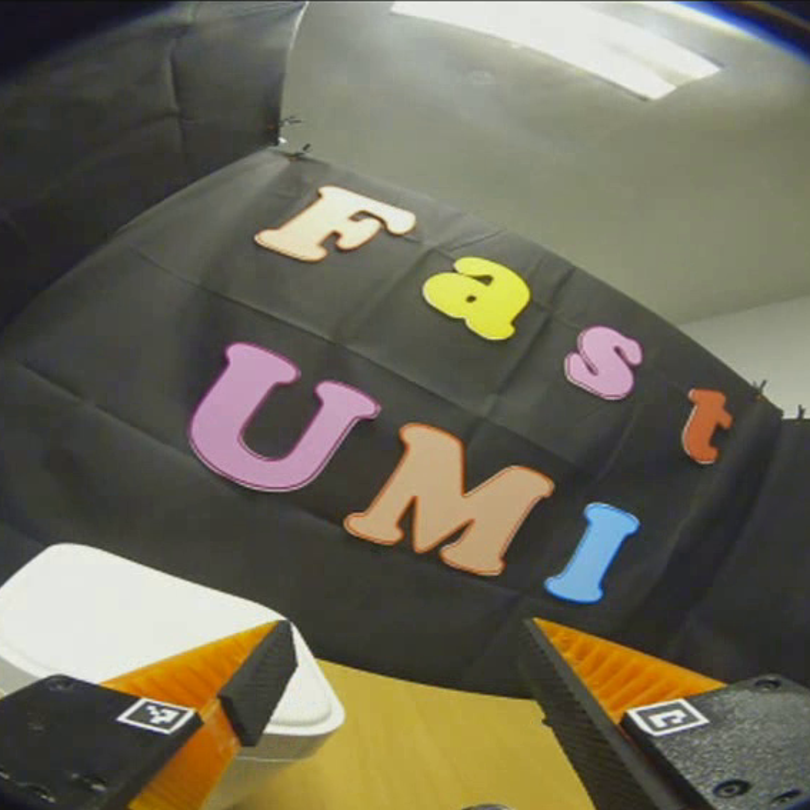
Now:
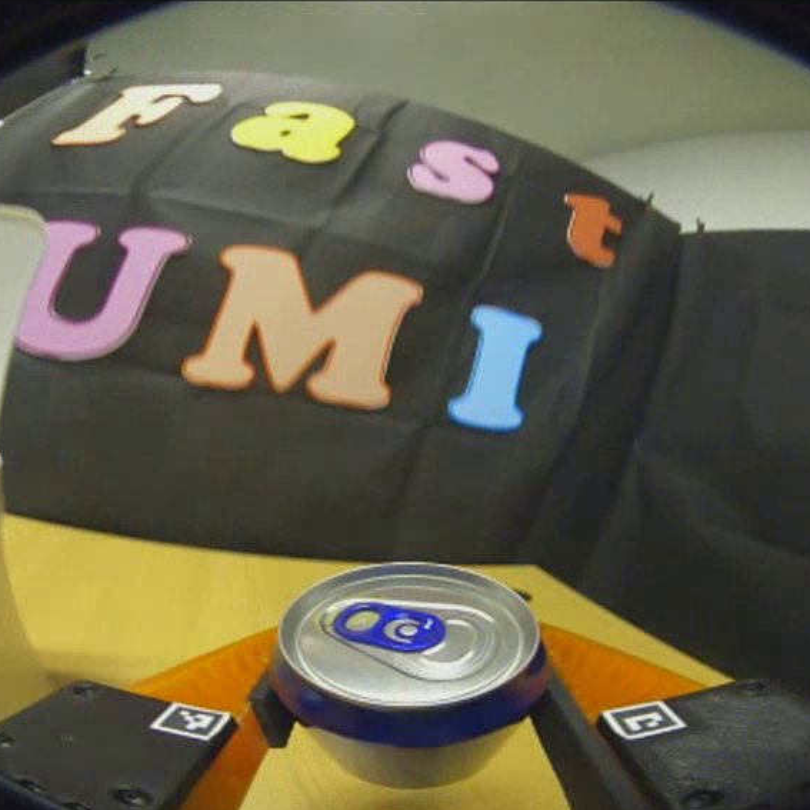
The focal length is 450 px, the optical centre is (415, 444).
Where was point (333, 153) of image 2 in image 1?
[508, 332]
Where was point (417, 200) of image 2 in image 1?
[569, 394]
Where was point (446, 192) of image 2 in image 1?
[593, 386]
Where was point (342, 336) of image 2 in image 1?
[480, 518]
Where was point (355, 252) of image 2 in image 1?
[509, 444]
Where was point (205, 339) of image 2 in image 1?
[370, 500]
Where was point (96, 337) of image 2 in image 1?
[278, 477]
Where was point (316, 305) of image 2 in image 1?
[467, 489]
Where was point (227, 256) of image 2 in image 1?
[406, 431]
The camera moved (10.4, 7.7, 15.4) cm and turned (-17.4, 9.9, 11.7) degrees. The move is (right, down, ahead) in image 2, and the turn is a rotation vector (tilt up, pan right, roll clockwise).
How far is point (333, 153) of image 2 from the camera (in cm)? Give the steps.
Same point in image 1: (508, 332)
Lens distortion: too large to triangulate
Estimated depth ~ 66.5 cm
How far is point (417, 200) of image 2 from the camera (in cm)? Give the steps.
Same point in image 1: (569, 394)
Lens distortion: too large to triangulate
Estimated depth ~ 74.5 cm
